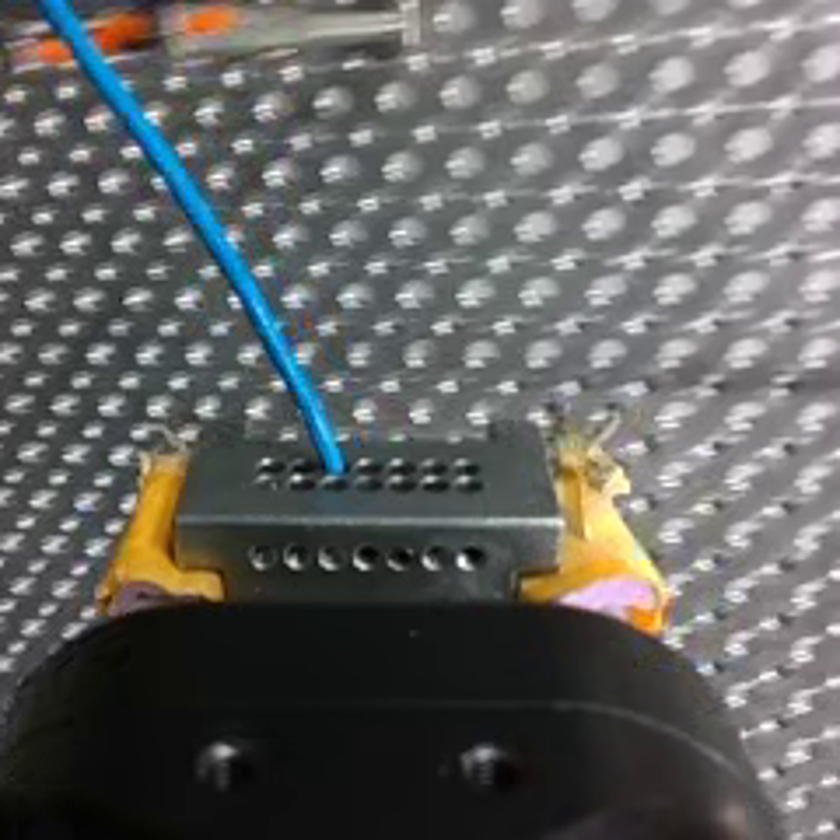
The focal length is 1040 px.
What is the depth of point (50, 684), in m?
0.08
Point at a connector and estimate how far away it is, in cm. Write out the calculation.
Position in the image: (362, 491)
Endpoints: (173, 532), (557, 507)
Size in pixels = sqrt((557 - 173)^2 + (532 - 507)^2) = 385 px
Real size ≈ 4.4 cm
Depth = focal length * real size / size in pixels = 1040 * 4.4 / 385 = 11.9 cm
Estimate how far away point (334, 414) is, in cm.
36.4
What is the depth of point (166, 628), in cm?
8.5
